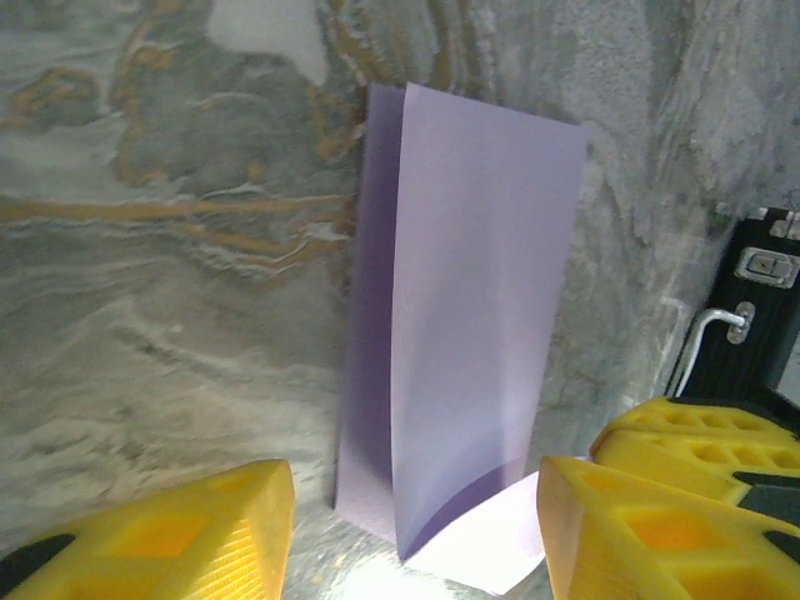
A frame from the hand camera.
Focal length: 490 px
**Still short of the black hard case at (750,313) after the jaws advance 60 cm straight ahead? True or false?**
False

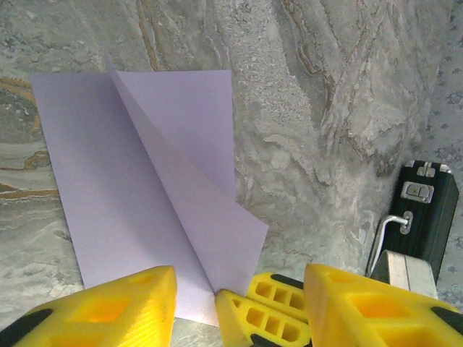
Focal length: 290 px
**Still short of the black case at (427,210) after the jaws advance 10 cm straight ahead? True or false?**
True

